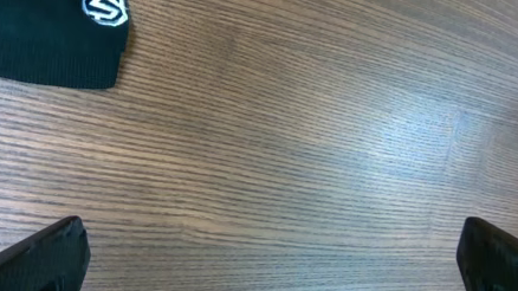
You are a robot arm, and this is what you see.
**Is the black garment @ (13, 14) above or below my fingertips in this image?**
above

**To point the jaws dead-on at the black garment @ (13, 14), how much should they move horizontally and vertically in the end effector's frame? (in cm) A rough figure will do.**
left: 9; up: 4

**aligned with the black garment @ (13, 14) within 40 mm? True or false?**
false

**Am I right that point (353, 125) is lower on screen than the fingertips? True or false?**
false

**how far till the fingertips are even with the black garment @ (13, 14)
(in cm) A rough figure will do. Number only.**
6

